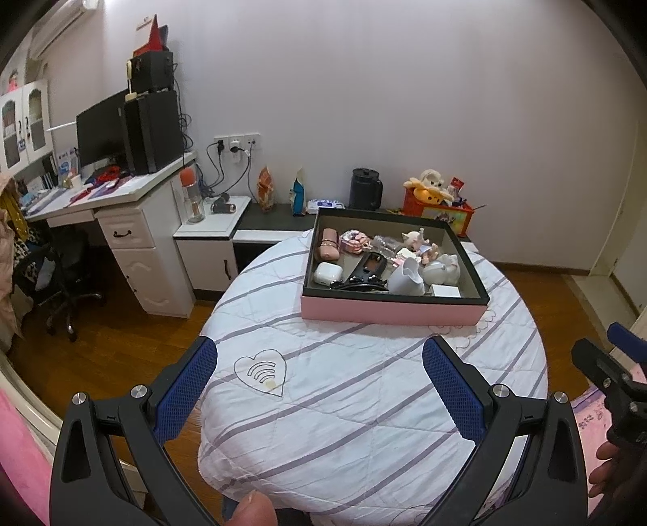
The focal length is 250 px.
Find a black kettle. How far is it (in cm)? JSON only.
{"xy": [365, 189], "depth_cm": 111.6}
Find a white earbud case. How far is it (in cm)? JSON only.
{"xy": [327, 273], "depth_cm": 39.3}
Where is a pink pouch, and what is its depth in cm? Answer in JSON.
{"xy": [328, 244], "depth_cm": 41.6}
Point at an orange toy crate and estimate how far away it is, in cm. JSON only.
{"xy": [438, 208], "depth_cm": 105.5}
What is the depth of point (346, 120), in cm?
104.5
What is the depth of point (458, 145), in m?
1.06
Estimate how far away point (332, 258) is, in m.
0.42
